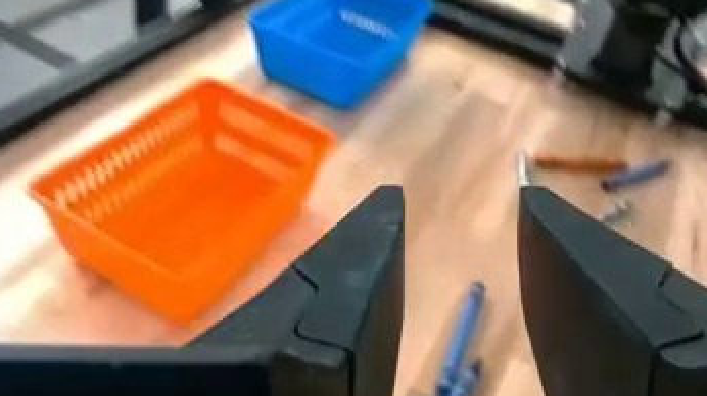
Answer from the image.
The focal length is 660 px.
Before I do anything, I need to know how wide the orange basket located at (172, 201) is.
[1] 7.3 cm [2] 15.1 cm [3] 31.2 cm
2
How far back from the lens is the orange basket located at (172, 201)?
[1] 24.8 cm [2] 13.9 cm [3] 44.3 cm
3
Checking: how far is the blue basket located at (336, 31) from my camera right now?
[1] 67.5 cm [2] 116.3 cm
1
